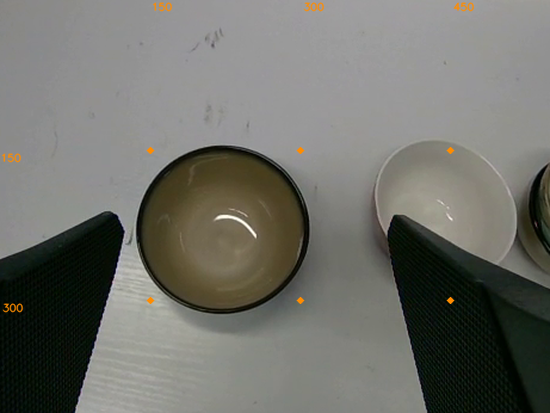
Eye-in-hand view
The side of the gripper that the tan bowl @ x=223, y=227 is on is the left.
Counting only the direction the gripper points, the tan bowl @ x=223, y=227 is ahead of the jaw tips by 12.5cm.
